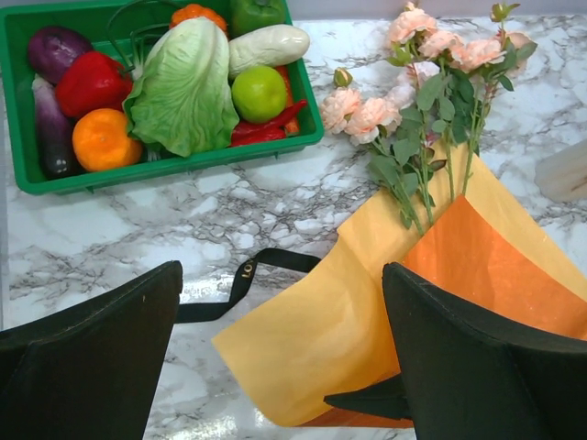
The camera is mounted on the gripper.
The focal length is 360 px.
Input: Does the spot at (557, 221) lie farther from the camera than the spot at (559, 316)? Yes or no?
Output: yes
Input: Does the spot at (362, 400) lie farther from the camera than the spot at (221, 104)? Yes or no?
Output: no
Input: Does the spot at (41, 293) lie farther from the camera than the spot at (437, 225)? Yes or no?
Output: no
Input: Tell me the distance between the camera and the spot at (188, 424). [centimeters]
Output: approx. 43.3 cm
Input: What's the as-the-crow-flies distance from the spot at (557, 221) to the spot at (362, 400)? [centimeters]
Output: approx. 50.2 cm
